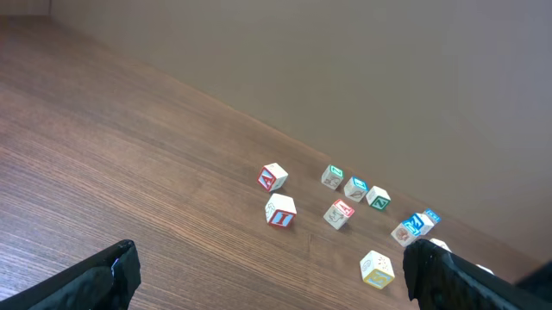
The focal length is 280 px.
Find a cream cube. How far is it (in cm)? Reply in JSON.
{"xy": [376, 268], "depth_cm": 34.4}
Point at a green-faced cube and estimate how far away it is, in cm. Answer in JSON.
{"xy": [378, 198], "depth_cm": 52.5}
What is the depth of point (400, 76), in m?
0.55
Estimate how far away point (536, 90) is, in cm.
52.7
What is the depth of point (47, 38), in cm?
50.2
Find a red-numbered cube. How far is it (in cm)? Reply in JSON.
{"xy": [280, 211], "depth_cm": 35.5}
